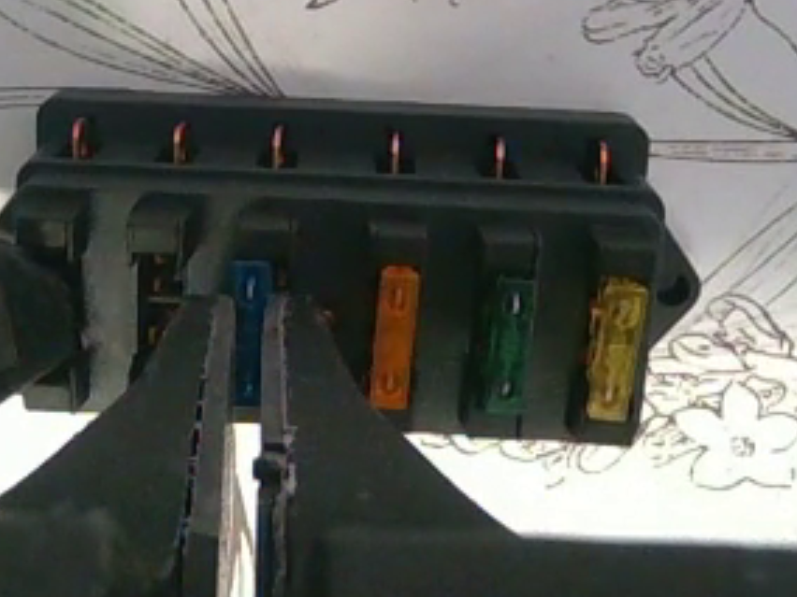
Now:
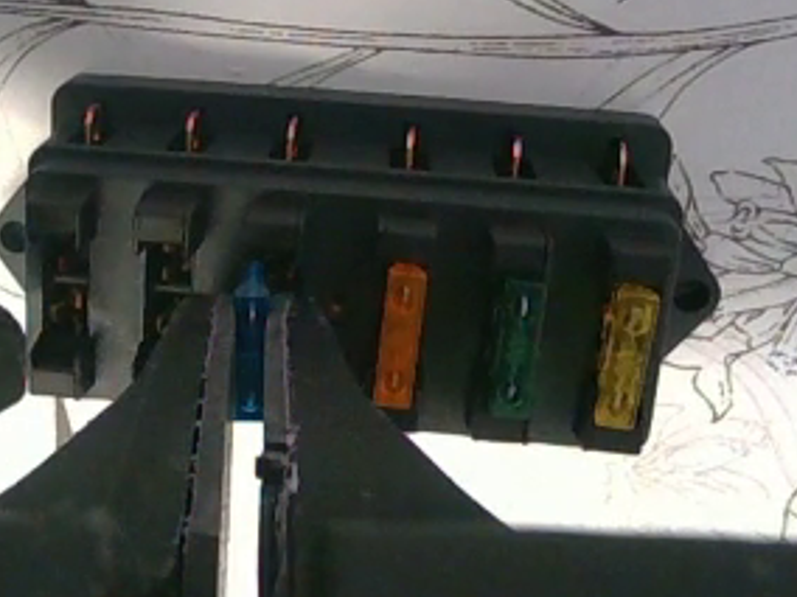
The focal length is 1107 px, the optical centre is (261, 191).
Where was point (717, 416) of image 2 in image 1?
out of view
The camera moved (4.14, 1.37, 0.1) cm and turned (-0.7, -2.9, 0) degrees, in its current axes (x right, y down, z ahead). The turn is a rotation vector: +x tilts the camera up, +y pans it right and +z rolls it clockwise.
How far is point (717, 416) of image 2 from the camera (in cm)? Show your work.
Same point in image 1: out of view, so can't triangulate
Depth by eye ~ 18.1 cm
